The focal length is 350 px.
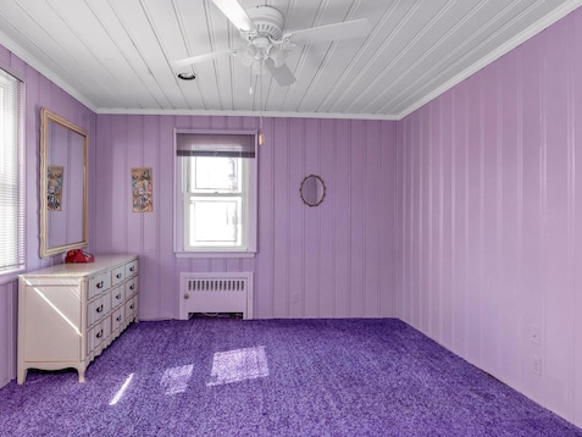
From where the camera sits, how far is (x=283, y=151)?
4177mm

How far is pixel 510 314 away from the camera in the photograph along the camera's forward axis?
269cm

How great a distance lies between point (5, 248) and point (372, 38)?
2.95m

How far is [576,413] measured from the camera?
2197 millimetres

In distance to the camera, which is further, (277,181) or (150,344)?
(277,181)

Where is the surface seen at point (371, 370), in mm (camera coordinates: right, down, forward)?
(616, 1189, 2848)

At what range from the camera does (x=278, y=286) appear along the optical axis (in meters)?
4.17

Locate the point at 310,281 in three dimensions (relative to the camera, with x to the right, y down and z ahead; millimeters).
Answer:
(212, 741, 4217)

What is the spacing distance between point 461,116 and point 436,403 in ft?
7.47

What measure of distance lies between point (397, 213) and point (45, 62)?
3.83 m

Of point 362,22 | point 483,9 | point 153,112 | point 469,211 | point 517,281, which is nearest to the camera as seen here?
point 362,22

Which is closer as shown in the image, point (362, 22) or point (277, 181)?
point (362, 22)

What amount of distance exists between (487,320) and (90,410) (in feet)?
9.52

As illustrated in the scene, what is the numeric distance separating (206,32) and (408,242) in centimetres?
300

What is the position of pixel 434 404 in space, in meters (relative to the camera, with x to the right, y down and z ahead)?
(0.91, 1.19, 2.38)

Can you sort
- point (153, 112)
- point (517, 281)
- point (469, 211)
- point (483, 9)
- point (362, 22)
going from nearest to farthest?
point (362, 22)
point (483, 9)
point (517, 281)
point (469, 211)
point (153, 112)

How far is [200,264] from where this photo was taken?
402cm

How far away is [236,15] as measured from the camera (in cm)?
161

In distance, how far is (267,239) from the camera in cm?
415

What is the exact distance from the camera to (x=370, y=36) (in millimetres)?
2429

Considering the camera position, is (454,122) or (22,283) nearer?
(22,283)

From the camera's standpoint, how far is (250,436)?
1928mm

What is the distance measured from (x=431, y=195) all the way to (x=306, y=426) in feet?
8.17
